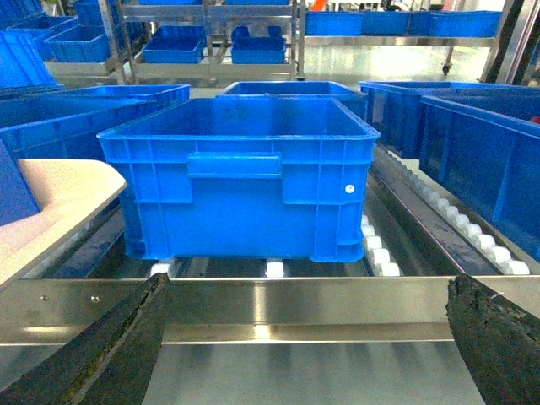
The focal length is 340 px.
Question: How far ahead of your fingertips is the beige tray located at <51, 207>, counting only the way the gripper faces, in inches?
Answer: About 8.7 inches along the axis.

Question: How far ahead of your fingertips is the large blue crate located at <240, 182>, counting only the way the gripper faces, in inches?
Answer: About 10.9 inches along the axis.

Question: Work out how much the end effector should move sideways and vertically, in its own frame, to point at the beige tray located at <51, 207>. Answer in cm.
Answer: To line the gripper up with the beige tray located at <51, 207> in its own frame, it should move 24.4 centimeters left and 10.3 centimeters down.

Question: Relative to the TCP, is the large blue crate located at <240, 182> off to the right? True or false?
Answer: False.

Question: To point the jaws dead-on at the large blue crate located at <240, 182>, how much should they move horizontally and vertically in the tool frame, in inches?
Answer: It's 2.1 inches left and 3.9 inches down in the gripper's frame.

